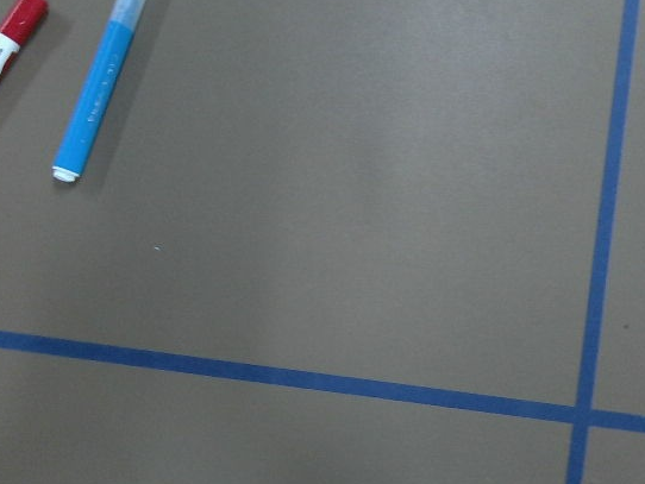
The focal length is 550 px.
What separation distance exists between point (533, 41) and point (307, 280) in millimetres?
215

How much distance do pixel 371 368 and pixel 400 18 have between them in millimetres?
226

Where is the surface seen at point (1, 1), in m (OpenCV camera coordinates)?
(-0.207, -0.156, 0.361)

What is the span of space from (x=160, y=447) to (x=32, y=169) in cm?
19.1

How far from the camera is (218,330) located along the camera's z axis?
13.48 inches

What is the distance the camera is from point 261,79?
35.6 centimetres

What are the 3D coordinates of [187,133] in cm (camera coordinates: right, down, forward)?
(-8.6, -6.9, 35.3)

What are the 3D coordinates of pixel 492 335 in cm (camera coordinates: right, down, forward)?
(10.6, 5.9, 33.8)

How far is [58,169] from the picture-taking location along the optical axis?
13.44 inches

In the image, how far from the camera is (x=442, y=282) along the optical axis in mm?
342

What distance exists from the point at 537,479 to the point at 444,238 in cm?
15.8

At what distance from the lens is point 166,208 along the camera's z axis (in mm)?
350

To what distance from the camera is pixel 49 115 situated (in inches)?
13.98

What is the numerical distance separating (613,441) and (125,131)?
14.23 inches

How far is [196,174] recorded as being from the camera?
1.152ft

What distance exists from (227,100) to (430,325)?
0.631 ft

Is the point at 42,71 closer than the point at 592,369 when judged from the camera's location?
No

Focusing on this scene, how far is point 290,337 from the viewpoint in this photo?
341mm

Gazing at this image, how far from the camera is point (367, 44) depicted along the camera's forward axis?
0.36 metres
